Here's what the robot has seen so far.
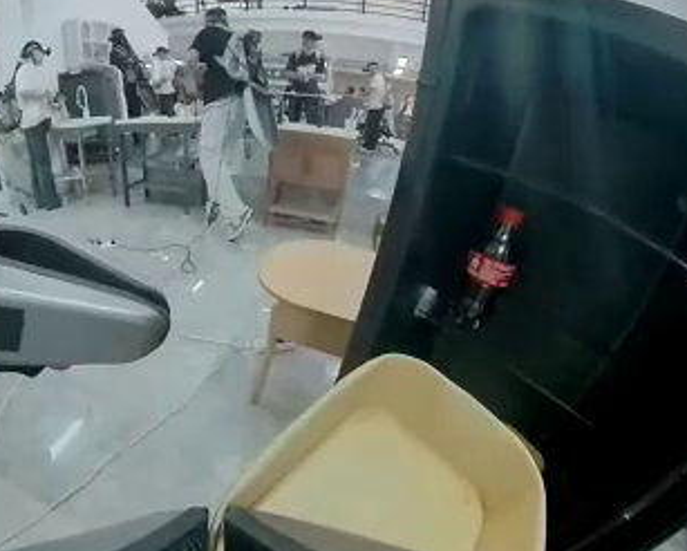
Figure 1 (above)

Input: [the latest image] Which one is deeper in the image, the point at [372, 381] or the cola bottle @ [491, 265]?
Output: The cola bottle @ [491, 265].
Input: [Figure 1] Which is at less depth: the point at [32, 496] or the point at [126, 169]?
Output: The point at [32, 496], I think.
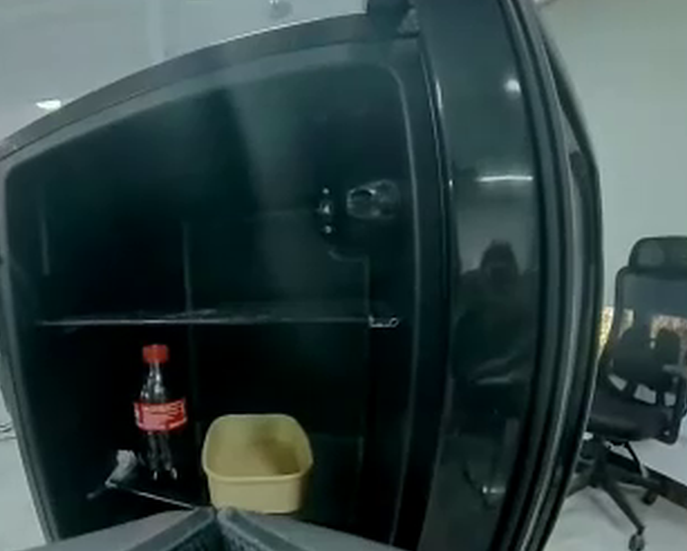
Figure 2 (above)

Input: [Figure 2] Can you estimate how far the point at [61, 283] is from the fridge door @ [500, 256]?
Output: Estimated: 0.340 m.
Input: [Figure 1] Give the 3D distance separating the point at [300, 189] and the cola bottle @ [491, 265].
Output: It's about 2.309 m.
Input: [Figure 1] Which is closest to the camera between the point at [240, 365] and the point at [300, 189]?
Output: The point at [240, 365], I think.
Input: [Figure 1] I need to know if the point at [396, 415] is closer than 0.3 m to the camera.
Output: Yes
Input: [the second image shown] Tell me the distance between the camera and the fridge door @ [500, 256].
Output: The depth is 0.135 m.
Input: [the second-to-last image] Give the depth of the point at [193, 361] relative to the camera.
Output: I'd say 1.163 m.
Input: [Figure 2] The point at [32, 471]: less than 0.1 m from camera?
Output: No
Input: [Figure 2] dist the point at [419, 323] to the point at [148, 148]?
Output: 0.225 m or so.
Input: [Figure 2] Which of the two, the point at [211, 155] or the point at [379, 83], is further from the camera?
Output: The point at [211, 155], it's more distant.
